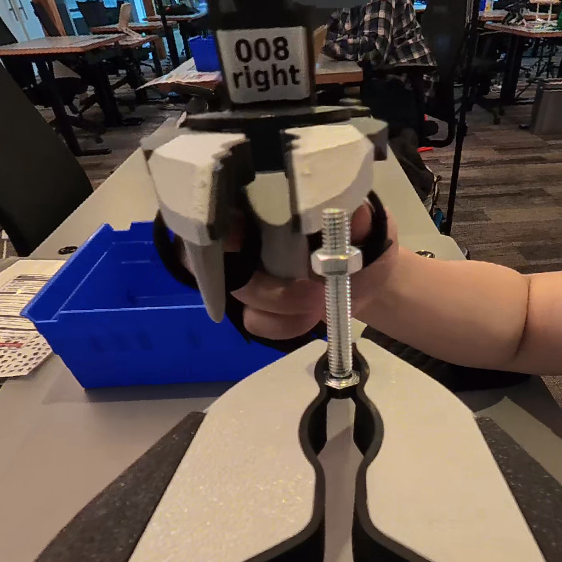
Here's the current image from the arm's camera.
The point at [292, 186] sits 11.9 centimeters from the camera.
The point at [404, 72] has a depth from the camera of 207.4 centimeters.
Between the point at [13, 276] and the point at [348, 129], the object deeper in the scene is the point at [13, 276].
